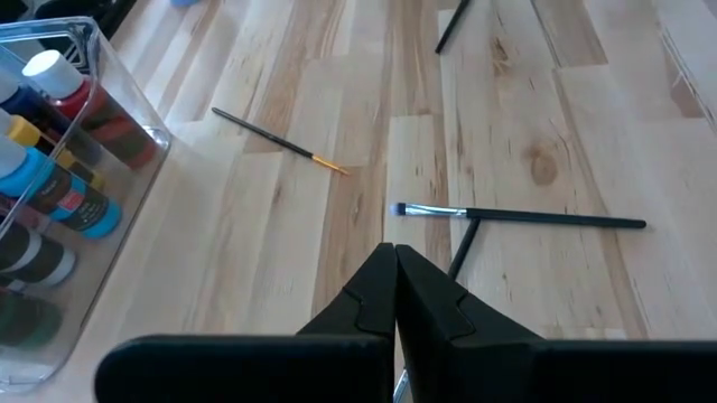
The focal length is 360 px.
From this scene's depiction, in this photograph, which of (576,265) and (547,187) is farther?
(547,187)

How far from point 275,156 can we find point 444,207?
14.6 centimetres

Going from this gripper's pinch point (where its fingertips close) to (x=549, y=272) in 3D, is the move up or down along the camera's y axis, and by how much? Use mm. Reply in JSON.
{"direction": "down", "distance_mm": 21}

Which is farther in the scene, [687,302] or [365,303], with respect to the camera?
[687,302]

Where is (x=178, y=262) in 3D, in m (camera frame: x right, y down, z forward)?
(-0.134, 0.043, 0.265)

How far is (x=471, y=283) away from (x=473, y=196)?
2.47 inches

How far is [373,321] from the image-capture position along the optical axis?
6.2cm

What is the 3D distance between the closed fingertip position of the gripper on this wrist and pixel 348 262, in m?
0.134

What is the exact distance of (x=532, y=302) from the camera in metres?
0.207

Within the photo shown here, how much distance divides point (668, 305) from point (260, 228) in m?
0.253

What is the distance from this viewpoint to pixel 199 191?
0.297 metres

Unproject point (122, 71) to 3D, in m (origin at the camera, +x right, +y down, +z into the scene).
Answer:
(-0.188, -0.105, 0.283)

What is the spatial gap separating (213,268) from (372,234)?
116 millimetres

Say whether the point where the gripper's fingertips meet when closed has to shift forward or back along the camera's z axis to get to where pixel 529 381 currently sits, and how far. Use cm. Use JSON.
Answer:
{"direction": "back", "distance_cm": 7.3}

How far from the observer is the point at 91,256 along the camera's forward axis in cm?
28.1

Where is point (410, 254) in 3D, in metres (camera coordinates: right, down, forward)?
(0.013, 0.013, 0.096)

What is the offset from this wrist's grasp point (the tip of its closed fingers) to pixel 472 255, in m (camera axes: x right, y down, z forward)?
(0.060, 0.013, 0.118)

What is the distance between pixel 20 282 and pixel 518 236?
1.101 feet

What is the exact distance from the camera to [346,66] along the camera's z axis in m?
0.348

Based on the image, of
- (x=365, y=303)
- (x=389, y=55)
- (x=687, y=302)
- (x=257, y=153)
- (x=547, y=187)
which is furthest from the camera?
(x=389, y=55)

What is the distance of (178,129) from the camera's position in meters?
0.344

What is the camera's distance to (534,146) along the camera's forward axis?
0.860ft

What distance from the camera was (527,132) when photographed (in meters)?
0.269

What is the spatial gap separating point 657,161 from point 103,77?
1.294 ft

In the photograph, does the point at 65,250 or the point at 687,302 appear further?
the point at 65,250

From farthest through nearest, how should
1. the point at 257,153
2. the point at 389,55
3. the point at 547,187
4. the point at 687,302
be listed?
the point at 389,55 > the point at 257,153 > the point at 547,187 > the point at 687,302

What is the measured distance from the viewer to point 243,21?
42.4 cm
